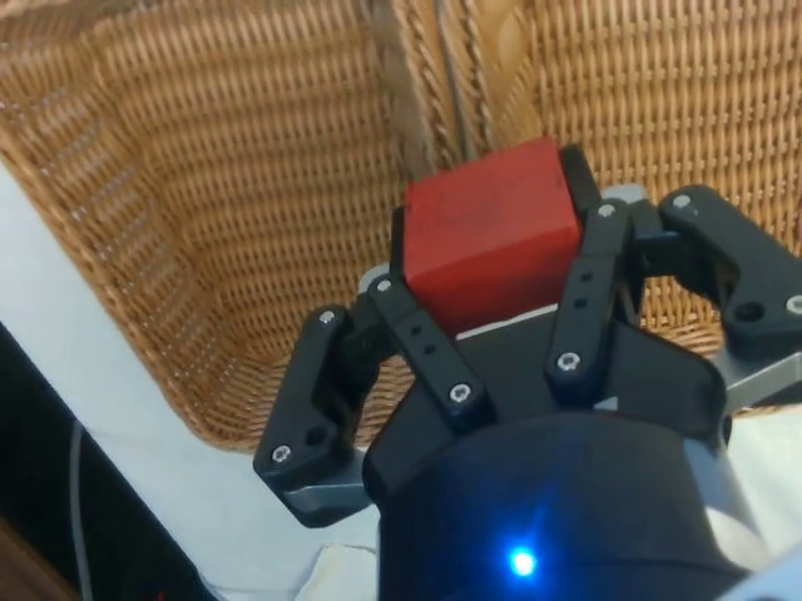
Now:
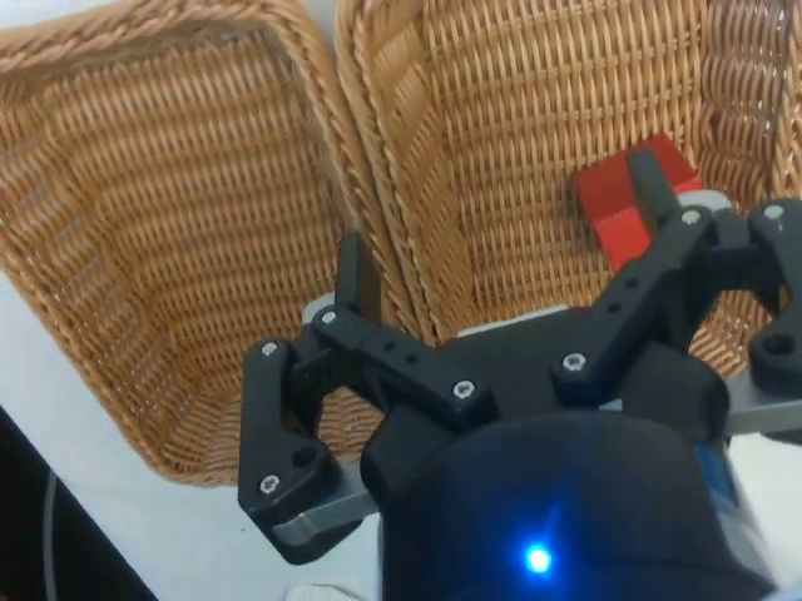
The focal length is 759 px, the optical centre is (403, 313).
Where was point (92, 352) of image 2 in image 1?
[138, 314]
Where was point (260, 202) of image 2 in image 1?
[323, 158]
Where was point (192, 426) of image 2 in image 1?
[236, 391]
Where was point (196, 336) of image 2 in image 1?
[243, 297]
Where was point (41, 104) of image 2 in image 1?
[92, 41]
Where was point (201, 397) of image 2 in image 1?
[245, 360]
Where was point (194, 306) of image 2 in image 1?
[244, 266]
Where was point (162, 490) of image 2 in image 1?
[196, 450]
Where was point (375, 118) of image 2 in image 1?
[475, 70]
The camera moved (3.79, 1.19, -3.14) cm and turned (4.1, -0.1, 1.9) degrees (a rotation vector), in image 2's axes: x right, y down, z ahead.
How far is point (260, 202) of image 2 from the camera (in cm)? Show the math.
In image 1: (323, 158)
Lens distortion: small
With the camera's turn undone = (323, 158) rotated by (-4.1, 0.1, -1.9) degrees = (321, 217)
Parallax in x = 321 − 260 = 61 px
Pixels from centre = 321 − 403 = -82 px
Depth = (focal length × move right − pixels from centre × move ahead) ÷ parallax = (759 × 3.79 − (-82) × (-3.14)) ÷ 61 = (2876.61 − 257.48) ÷ 61 = 2619.13 ÷ 61 = 42.9 cm
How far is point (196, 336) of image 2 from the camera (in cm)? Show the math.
In image 1: (243, 297)
Lens distortion: small
With the camera's turn undone = (243, 297) rotated by (-4.1, 0.1, -1.9) degrees = (245, 357)
Parallax in x = 245 − 196 = 49 px
Pixels from centre = 245 − 403 = -158 px
Depth = (focal length × move right − pixels from centre × move ahead) ÷ parallax = (759 × 3.79 − (-158) × (-3.14)) ÷ 49 = (2876.61 − 496.12) ÷ 49 = 2380.49 ÷ 49 = 48.6 cm
